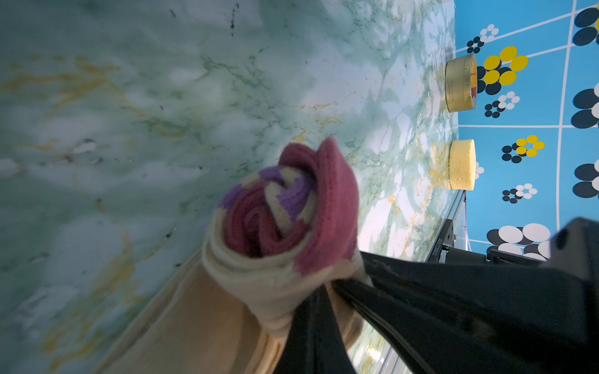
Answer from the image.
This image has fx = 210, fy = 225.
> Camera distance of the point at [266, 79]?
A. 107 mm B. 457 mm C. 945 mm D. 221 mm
A
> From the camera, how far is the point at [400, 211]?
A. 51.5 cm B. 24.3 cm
B
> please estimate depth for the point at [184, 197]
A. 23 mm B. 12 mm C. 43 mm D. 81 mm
D
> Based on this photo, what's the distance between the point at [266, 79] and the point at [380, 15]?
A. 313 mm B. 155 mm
B
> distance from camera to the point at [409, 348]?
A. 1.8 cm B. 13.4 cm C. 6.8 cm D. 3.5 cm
C
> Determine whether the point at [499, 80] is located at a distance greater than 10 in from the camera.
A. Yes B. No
A
